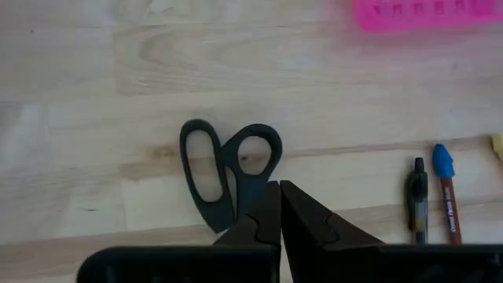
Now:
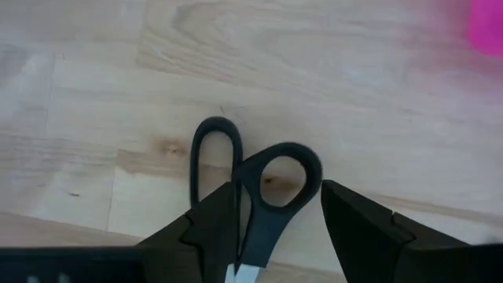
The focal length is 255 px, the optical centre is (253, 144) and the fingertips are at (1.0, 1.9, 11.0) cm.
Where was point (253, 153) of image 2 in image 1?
[227, 140]
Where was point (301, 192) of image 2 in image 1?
[270, 159]
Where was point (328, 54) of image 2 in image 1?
[266, 54]
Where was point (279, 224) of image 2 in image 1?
[260, 186]
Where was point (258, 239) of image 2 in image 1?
[247, 199]
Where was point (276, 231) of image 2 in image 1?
[259, 191]
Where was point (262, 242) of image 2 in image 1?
[251, 201]
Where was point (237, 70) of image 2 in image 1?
[201, 80]
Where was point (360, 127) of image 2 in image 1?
[301, 102]
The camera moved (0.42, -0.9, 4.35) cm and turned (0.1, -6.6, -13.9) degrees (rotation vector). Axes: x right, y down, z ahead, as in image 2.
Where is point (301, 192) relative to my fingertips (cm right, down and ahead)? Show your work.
Match in image 1: (270, 159)
Lens distortion: small
Without the rotation = (270, 159) rotated by (-0.1, 6.6, 13.9) degrees = (295, 167)
Parallax in y = 167 − 192 = -25 px
Pixels from centre = 167 − 144 = 23 px
Depth = (focal length × move down − pixels from centre × move ahead) ÷ parallax = (255 × (-0.9) − 23 × 4.35) ÷ (-25) = (-229.5 − 100.05) ÷ (-25) = -329.55 ÷ (-25) = 13.2 cm
Right of the camera = (x − centre x) × depth ÷ focal length = (301 − 253) × 13.2 ÷ 255 = 2.5 cm
Down from the camera = (y − centre y) × depth ÷ focal length = (192 − 144) × 13.2 ÷ 255 = 2.5 cm
Offset = (right, down, depth) − fingertips = (2.5, 2.5, 13.2) − (1.0, 1.9, 11.0) = (1.5, 0.6, 2.2) cm
Would closing now pinch that exact spot? no
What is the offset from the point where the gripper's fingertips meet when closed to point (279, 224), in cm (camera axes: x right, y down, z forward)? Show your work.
Match in image 1: (260, 186)
Lens distortion: small
Without the rotation = (260, 186) rotated by (-0.1, 6.6, 13.9) degrees = (279, 191)
Parallax in y = 191 − 224 = -33 px
Pixels from centre = 191 − 144 = 47 px
Depth = (focal length × move down − pixels from centre × move ahead) ÷ parallax = (255 × (-0.9) − 47 × 4.35) ÷ (-33) = (-229.5 − 204.45) ÷ (-33) = -433.95 ÷ (-33) = 13.2 cm
Right of the camera = (x − centre x) × depth ÷ focal length = (279 − 253) × 13.2 ÷ 255 = 1.3 cm
Down from the camera = (y − centre y) × depth ÷ focal length = (224 − 144) × 13.2 ÷ 255 = 4.1 cm
Offset = (right, down, depth) − fingertips = (1.3, 4.1, 13.2) − (1.0, 1.9, 11.0) = (0.3, 2.2, 2.2) cm
Would closing now pinch that exact spot? no
